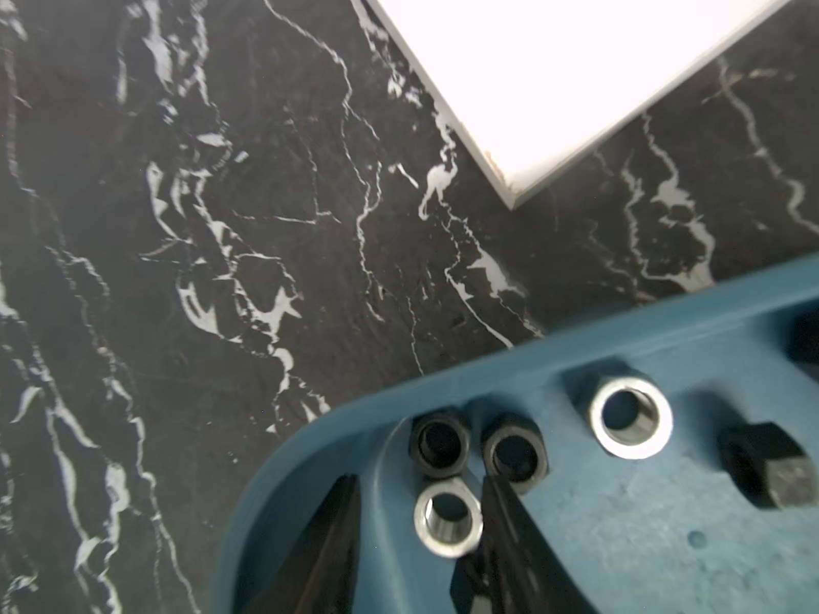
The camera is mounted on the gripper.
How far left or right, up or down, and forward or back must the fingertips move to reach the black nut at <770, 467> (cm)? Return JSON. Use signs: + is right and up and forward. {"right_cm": 9.5, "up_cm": 0.7, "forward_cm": 0.2}
